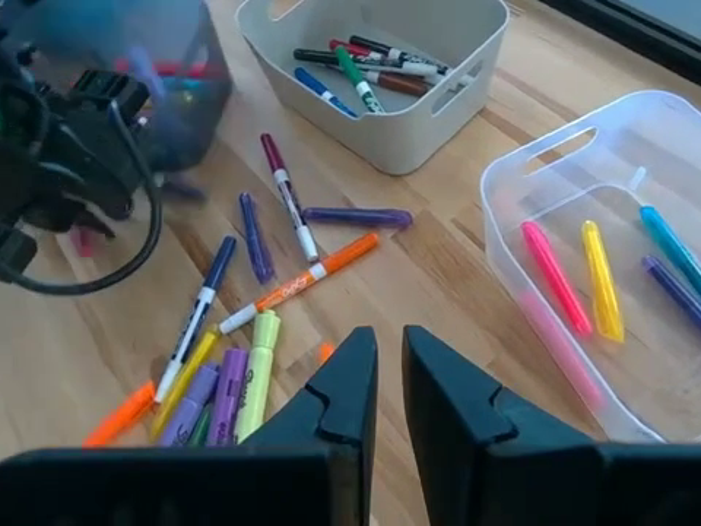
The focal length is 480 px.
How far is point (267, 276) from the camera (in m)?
0.37
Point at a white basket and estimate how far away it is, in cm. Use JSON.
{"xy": [450, 29], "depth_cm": 40.1}
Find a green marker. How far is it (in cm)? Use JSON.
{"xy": [349, 67], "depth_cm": 42.4}
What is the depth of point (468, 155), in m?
0.39
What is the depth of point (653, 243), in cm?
33.0
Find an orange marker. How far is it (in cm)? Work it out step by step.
Location: (359, 247)
Edge pixels: (219, 328), (377, 238)
Apparent span = √((377 − 219)² + (328 − 238)²) = 182 px
Actual span ≈ 13.6 cm
Distance from the camera = focal length × actual span / apparent span = 480 × 13.6 / 182 = 35.9 cm
